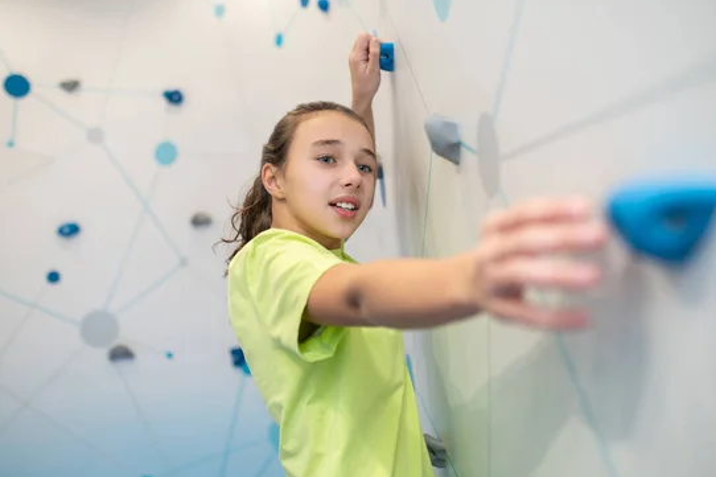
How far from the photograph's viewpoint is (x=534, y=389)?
49 centimetres

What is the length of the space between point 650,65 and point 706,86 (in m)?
0.04

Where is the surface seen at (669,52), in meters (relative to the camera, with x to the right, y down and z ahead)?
(0.16, -0.09, 0.28)

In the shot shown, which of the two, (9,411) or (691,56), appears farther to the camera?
(9,411)

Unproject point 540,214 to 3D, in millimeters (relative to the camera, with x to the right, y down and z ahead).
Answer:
(86, -11, 262)

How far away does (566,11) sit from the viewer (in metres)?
0.37

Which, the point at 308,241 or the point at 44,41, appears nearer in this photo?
the point at 308,241

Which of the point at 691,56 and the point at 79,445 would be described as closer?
the point at 691,56

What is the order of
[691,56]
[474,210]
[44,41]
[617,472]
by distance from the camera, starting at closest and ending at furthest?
[691,56]
[617,472]
[474,210]
[44,41]

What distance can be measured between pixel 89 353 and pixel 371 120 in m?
0.91

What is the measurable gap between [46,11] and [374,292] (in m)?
1.29

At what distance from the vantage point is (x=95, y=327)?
135 centimetres

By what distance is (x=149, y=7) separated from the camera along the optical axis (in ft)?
4.25

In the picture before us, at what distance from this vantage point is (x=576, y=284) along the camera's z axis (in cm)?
24

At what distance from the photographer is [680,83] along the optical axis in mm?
275

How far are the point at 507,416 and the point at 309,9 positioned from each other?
0.95 meters

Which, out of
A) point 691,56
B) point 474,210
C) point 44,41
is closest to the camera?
point 691,56

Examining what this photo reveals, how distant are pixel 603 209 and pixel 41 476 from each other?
154 cm

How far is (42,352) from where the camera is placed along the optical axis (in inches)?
53.1

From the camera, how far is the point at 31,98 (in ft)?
4.27

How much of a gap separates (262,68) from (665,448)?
116cm

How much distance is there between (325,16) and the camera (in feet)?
3.79

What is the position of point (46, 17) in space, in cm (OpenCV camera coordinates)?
(-72, -51, 129)
